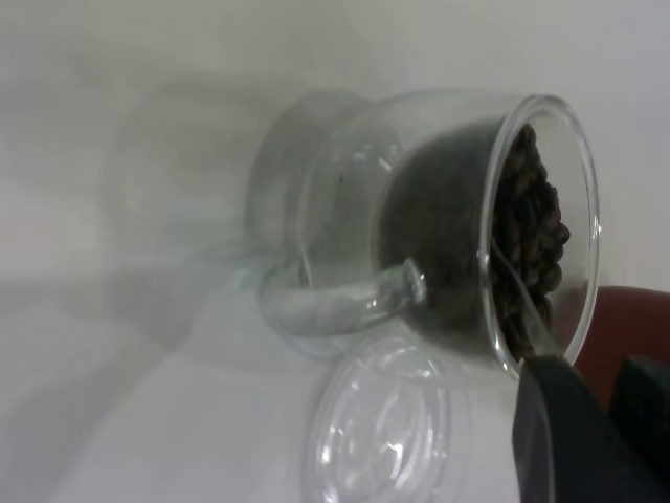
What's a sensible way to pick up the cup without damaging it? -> Grip it gently by the handle and keep it upright, since it looks like breakable glass.
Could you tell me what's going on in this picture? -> A clear glass cup with a handle holds dark coffee beans on a pale surface, with a dark gripper reaching in at the edge and a clear round piece and something red nearby.
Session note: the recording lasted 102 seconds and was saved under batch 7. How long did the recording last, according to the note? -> 102 seconds
How far is pixel (x=217, y=435) from the beans seen at (x=529, y=232)? Roughly is fine. Reply in plain English. -> Approximately 12 centimeters.
How far from the camera would you say the beans seen at (x=529, y=232) is? Roughly is fine. Reply in plain English. -> 19 centimeters from the camera.
